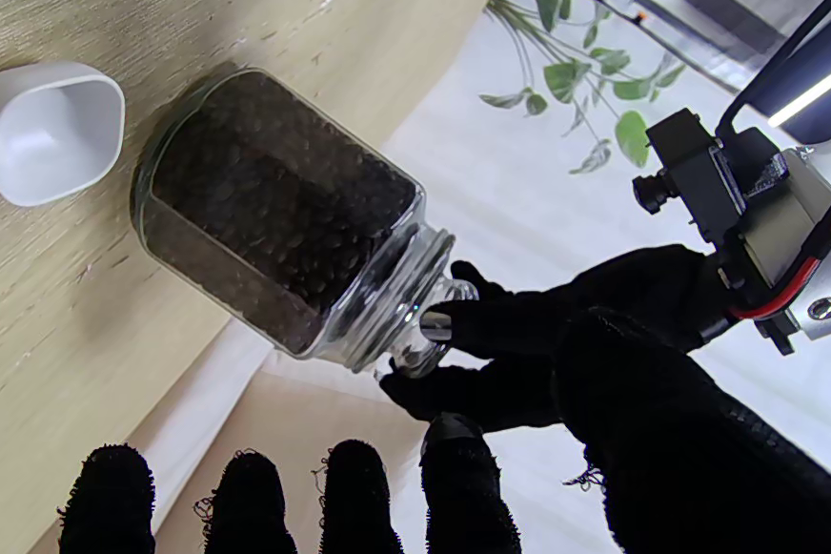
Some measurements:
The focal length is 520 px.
Query: Dragging the jar to the right in the image: toward the centre or away from the centre?
Result: toward the centre
Query: If someone accidentally deleted half the image and the jar vanished, which half went, right or left?
Result: left
